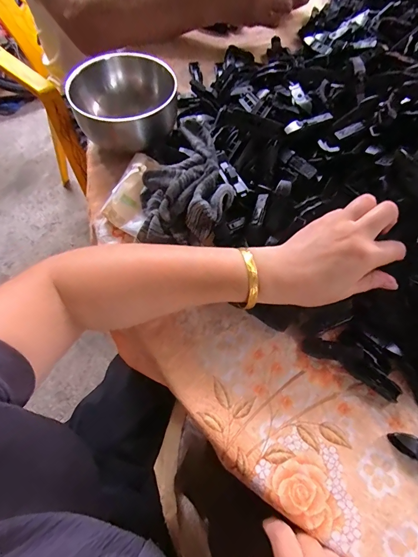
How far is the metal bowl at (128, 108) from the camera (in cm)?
39.2
